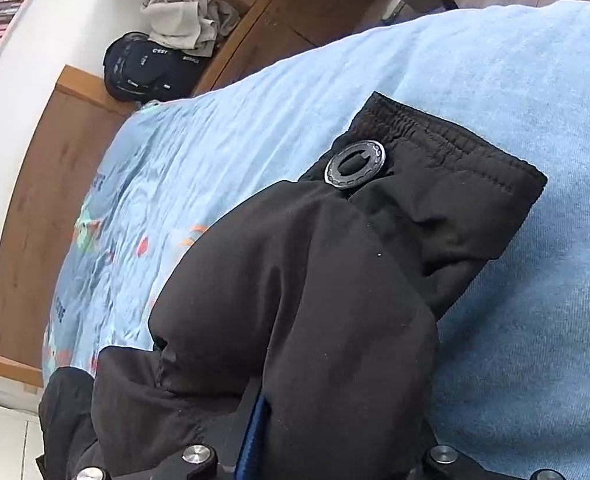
* **the point at [164, 88] depth estimate (cm):** 125.9
* **distance from camera to the point at [117, 69] (cm):** 120.1
* **the point at [43, 473] range from camera (cm):** 44.0
* **camera-nearest of the point at [65, 40] and the point at [134, 316]:** point at [134, 316]
* **depth at the point at [250, 32] (cm):** 120.4
* **the point at [83, 300] camera depth (cm):** 106.5
